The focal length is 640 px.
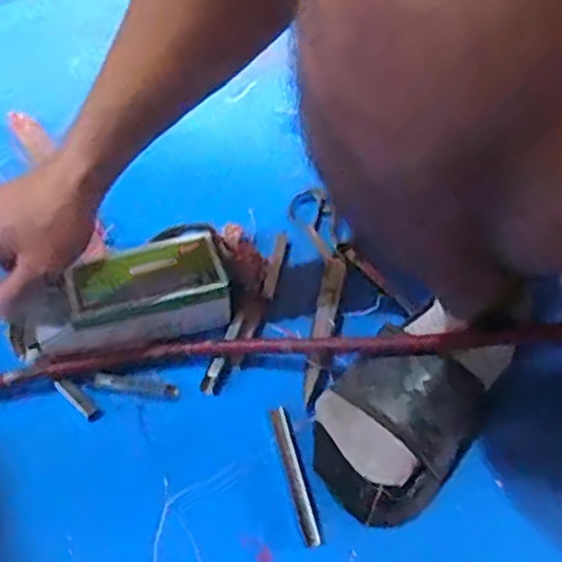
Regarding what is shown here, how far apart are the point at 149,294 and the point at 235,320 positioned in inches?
2.88

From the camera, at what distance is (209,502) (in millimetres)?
437

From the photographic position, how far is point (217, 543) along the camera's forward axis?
1.366 ft

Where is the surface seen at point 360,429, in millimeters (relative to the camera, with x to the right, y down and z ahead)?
(56, 105, 443)

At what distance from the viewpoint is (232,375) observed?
20.18 inches

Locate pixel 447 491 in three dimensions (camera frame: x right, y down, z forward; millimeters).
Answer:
(119, 150, 436)

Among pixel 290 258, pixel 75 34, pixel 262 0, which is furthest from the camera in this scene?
pixel 75 34

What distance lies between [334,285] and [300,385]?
0.10 m

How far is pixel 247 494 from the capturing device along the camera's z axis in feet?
1.44

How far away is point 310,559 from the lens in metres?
0.41

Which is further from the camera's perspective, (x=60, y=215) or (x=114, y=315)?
(x=114, y=315)

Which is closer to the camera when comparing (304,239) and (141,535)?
(141,535)

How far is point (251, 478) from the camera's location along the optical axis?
0.45 m

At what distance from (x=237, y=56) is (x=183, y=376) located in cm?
23.6

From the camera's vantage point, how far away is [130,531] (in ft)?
1.39

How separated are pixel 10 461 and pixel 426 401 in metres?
0.30

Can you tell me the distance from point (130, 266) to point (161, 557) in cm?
22.8

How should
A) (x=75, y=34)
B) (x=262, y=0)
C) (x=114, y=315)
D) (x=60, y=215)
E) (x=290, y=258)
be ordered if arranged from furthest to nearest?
1. (x=75, y=34)
2. (x=290, y=258)
3. (x=114, y=315)
4. (x=60, y=215)
5. (x=262, y=0)

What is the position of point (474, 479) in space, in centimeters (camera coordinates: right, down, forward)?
(13.9, 14.2, 44.0)

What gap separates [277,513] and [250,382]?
0.11 meters

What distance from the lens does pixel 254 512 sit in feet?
1.41

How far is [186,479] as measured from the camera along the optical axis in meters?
0.45
